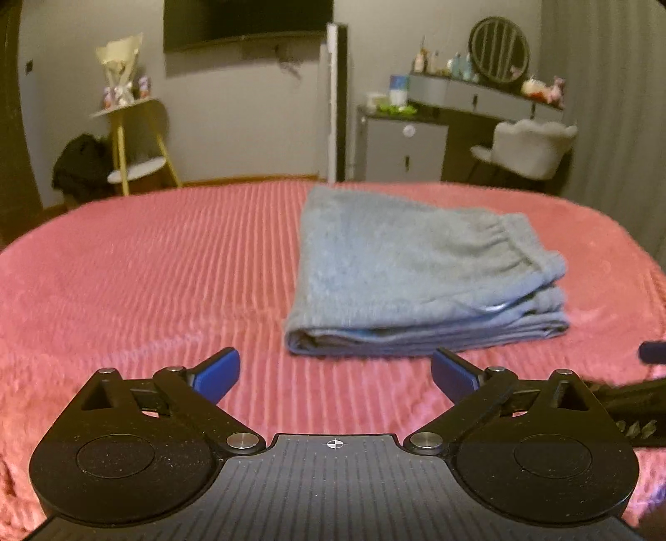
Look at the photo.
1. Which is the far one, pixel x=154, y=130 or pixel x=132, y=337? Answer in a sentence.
Pixel x=154, y=130 is the more distant one.
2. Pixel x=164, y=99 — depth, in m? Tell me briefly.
About 1.57 m from the camera.
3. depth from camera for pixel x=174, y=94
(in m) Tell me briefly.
Maybe 1.57 m.
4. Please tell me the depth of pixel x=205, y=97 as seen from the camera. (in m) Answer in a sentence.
It's about 1.62 m away.
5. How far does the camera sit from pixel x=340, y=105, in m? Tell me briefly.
Around 1.48 m.
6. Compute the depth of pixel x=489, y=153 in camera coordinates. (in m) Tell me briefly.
About 1.44 m.
